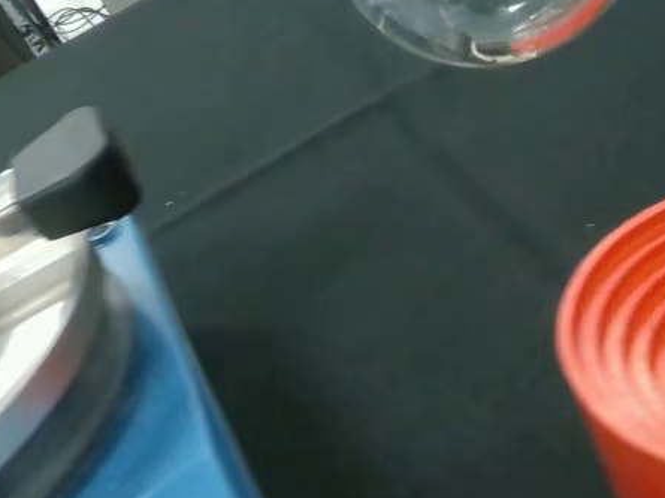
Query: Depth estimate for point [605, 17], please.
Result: Looks like 42.9 cm.
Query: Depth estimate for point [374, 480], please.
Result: Looks like 27.9 cm.
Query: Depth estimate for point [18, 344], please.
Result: Looks like 23.4 cm.
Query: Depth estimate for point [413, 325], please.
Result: Looks like 32.4 cm.
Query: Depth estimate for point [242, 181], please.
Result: Looks like 44.7 cm.
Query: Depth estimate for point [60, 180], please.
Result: Looks like 23.5 cm.
